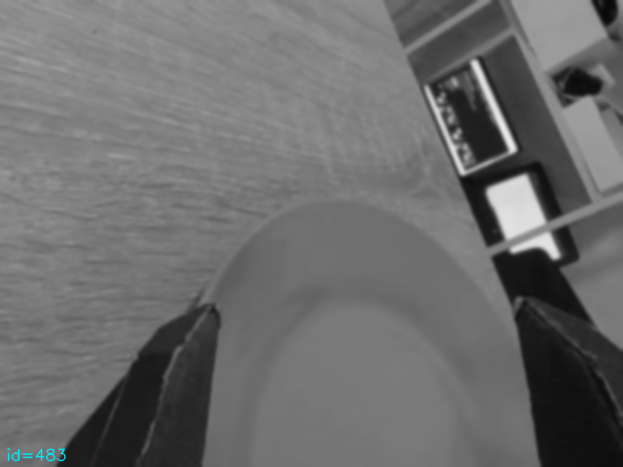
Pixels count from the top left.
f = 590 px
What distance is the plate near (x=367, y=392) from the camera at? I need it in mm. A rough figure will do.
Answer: approximately 191 mm
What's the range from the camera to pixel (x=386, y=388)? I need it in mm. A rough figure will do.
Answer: approximately 200 mm
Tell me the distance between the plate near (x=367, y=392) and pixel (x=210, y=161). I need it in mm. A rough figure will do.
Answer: approximately 90 mm
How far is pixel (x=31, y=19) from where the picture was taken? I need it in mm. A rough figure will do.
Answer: approximately 144 mm
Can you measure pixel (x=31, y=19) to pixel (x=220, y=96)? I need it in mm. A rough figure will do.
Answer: approximately 64 mm
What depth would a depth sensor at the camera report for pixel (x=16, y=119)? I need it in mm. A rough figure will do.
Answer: approximately 130 mm
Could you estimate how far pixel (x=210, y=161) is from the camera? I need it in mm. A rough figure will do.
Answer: approximately 176 mm
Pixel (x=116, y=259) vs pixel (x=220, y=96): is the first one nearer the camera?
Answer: yes
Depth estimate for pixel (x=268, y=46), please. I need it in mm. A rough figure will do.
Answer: approximately 232 mm
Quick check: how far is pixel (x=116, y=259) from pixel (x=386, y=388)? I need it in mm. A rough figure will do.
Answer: approximately 107 mm
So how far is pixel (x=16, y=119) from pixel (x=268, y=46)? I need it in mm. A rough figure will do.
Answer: approximately 123 mm
